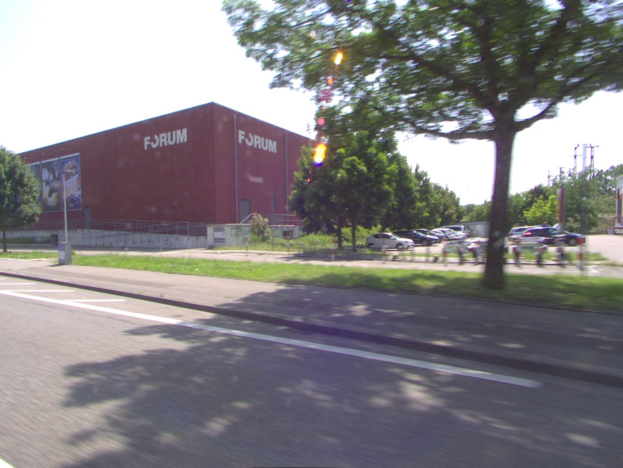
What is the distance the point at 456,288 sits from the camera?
861 centimetres

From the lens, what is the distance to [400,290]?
896cm

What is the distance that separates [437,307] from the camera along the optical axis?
7478 millimetres

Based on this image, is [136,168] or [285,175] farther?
[285,175]

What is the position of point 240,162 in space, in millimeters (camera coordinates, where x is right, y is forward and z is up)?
(-6741, 35812, 6491)

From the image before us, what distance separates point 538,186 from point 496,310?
220ft

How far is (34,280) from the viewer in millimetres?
13546

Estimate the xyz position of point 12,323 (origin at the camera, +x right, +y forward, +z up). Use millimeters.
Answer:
(-5380, 6581, -1553)

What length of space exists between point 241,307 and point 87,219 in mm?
43417

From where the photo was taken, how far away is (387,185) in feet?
71.9

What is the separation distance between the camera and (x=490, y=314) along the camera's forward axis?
6.86 m

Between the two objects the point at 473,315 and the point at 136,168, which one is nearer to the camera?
the point at 473,315

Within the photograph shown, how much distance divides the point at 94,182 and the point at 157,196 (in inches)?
449

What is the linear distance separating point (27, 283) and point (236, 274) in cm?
728

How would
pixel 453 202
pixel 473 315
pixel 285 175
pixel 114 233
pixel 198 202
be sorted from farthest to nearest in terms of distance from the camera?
1. pixel 453 202
2. pixel 285 175
3. pixel 114 233
4. pixel 198 202
5. pixel 473 315

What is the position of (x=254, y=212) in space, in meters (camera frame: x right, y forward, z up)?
(-5.67, 37.65, 2.02)

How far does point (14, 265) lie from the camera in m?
18.2

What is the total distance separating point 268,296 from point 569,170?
7205cm

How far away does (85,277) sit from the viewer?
44.4 ft

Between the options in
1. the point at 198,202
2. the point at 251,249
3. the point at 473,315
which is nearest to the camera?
the point at 473,315

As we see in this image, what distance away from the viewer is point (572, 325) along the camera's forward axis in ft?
20.2

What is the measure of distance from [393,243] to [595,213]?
4843 centimetres

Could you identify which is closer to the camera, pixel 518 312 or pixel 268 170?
pixel 518 312
